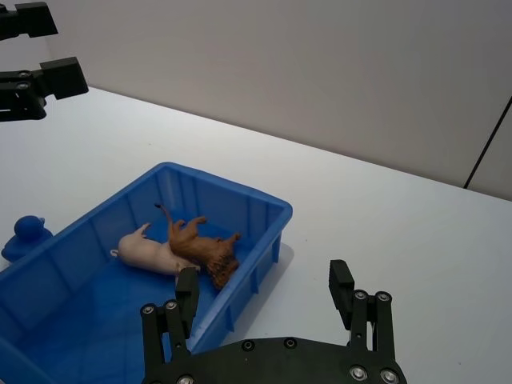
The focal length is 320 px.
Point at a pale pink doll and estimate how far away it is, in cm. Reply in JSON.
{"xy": [151, 250], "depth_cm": 33.1}
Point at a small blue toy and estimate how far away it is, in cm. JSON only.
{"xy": [25, 233], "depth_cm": 34.7}
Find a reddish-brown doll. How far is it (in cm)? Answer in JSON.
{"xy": [206, 246], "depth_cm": 32.8}
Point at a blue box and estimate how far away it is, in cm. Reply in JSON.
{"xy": [230, 185], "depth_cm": 35.5}
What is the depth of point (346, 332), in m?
0.296
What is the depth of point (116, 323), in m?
0.297
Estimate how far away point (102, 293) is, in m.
0.322
